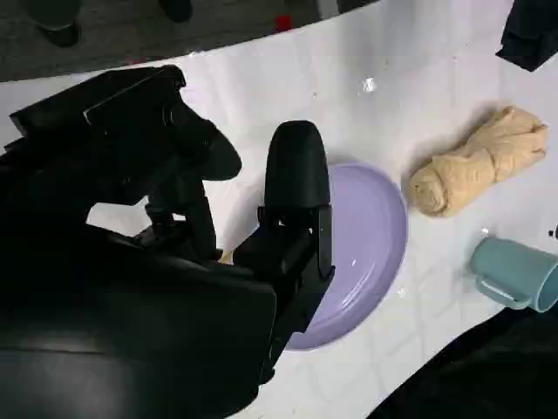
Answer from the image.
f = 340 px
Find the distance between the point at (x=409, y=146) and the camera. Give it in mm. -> 357mm or so.
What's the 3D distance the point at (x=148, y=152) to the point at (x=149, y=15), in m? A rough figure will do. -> Estimated: 0.87m.
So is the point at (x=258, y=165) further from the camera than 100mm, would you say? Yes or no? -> yes
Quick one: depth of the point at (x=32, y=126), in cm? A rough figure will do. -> It's 7cm away.
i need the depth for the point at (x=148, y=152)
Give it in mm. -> Around 88mm.
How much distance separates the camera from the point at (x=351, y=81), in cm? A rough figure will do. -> I'd estimate 30cm.
